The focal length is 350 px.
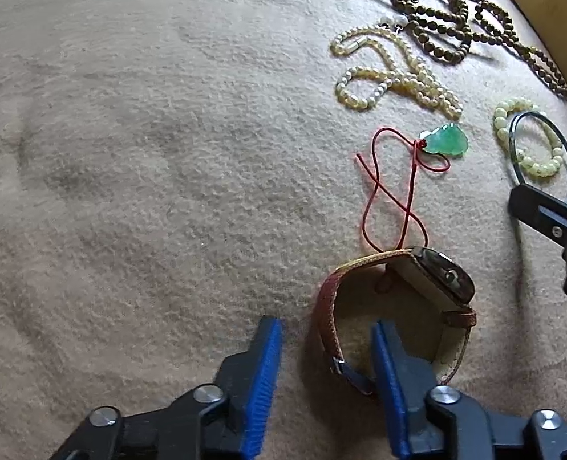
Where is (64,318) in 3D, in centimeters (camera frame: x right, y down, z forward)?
(-8.2, 3.2, 10.9)

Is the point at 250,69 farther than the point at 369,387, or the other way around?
the point at 250,69

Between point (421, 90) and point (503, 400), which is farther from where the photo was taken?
point (421, 90)

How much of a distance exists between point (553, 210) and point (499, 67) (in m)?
0.127

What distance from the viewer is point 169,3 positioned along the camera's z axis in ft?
0.524

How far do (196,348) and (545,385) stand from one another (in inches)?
6.57

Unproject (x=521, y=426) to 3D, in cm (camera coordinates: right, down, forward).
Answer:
(5.3, 4.5, 5.8)

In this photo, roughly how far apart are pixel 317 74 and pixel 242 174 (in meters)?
0.065

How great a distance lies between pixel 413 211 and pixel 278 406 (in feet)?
0.317

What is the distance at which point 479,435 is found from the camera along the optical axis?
0.055 meters

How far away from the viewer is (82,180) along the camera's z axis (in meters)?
0.125

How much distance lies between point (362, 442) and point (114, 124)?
0.161m

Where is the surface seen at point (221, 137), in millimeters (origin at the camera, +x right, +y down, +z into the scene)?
(-26, -38, 139)

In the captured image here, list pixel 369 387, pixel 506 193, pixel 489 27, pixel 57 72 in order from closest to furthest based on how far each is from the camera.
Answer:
pixel 369 387, pixel 57 72, pixel 506 193, pixel 489 27

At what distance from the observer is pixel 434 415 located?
6.7cm

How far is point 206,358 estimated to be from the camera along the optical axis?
0.114m

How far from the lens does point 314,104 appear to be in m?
0.151

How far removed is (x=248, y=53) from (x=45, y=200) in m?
0.114

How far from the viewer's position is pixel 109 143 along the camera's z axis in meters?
0.131

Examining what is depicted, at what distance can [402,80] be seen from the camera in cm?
16.4

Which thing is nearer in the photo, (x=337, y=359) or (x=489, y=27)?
(x=337, y=359)

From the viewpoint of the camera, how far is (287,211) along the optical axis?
0.441ft

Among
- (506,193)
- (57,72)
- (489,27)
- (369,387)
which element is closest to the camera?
(369,387)
